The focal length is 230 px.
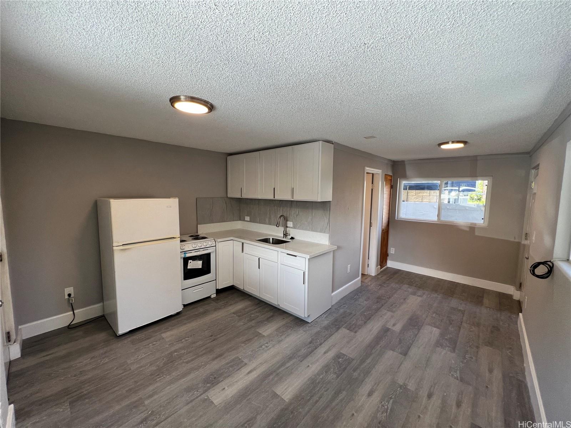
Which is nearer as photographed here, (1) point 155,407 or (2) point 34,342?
(1) point 155,407

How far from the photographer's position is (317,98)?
174 cm

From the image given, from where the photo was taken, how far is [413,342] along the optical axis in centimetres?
262

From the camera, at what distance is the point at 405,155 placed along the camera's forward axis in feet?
13.6

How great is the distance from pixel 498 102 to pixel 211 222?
3.99 m

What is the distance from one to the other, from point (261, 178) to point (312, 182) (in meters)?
1.04

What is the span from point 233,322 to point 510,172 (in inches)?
192

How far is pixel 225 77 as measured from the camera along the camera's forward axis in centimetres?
144

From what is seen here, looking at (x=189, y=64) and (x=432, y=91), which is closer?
(x=189, y=64)

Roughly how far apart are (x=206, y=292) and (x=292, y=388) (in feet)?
6.51

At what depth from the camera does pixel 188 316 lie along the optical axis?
303 centimetres

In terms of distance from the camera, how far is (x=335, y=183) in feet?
10.9

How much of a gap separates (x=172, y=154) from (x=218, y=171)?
2.82 ft

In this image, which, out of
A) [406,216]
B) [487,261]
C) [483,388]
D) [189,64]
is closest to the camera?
[189,64]

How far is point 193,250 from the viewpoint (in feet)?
10.8

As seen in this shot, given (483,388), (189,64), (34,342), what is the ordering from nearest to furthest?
1. (189,64)
2. (483,388)
3. (34,342)

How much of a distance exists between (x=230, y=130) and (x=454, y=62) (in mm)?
2124

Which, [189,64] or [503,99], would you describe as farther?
[503,99]

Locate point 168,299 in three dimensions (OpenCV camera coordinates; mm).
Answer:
(-1479, 1090, 2902)

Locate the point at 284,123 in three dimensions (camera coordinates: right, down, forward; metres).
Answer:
(-0.01, -0.94, 2.37)

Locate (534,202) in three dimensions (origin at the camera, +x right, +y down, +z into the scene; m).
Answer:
(3.20, -0.15, 2.94)

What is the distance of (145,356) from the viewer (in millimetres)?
2318

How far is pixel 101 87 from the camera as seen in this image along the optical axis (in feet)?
5.21
